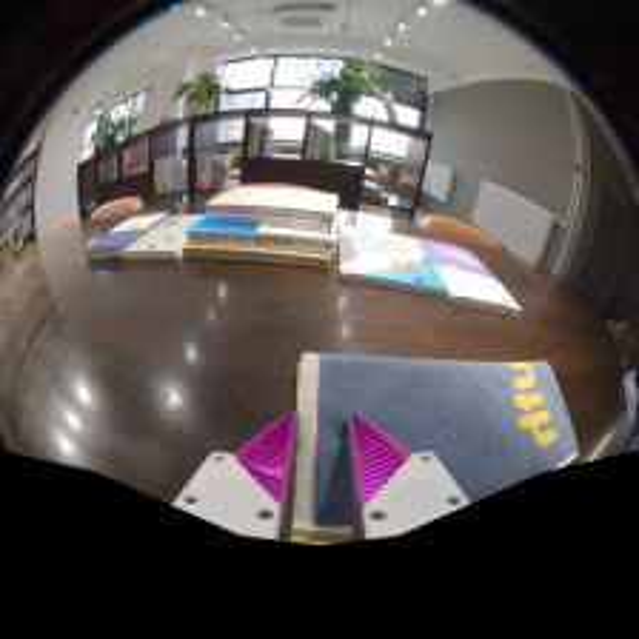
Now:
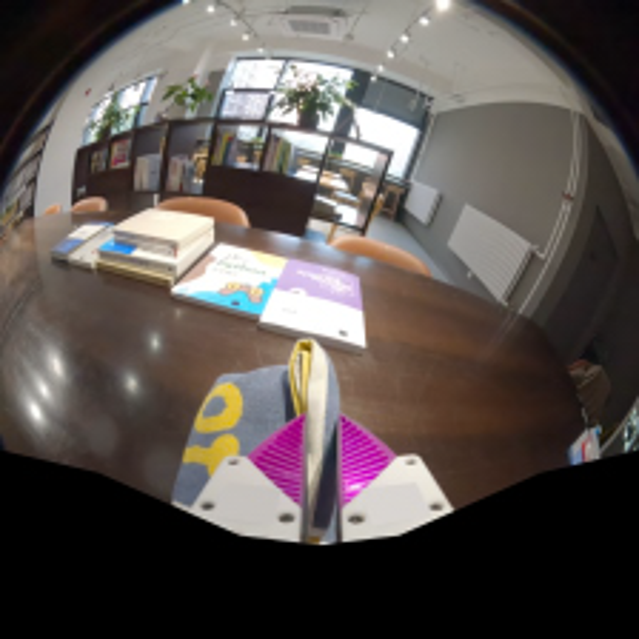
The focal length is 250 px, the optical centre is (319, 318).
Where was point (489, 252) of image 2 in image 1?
[514, 224]
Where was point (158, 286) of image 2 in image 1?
[309, 269]
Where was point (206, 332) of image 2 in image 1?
[412, 313]
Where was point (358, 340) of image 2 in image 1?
[516, 306]
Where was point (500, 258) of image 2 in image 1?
[526, 229]
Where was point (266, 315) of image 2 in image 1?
[452, 289]
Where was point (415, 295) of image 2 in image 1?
[508, 267]
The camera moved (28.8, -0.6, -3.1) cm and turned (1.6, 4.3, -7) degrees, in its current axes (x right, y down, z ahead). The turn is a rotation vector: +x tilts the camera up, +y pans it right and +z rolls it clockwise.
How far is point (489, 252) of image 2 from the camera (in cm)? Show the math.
Match in image 1: (514, 224)
Lens distortion: too large to triangulate
Estimated depth ≈ 225.0 cm
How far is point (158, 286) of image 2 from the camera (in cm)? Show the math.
Match in image 1: (309, 269)
Lens distortion: too large to triangulate
Estimated depth ≈ 42.3 cm
